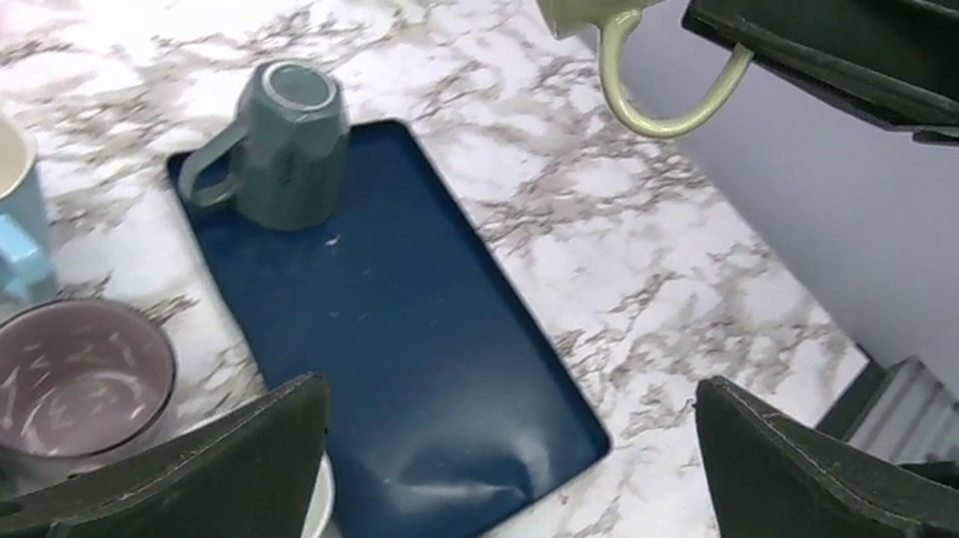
Q1. Splitting the image down the middle, would the left piece hold less or more of the pale grey-blue mug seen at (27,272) than the right piece?
A1. More

Q2. Would at least one of these be false in the camera view: 'the pale grey-blue mug is right of the gripper', 'the gripper is left of the pale grey-blue mug'?
A2. Yes

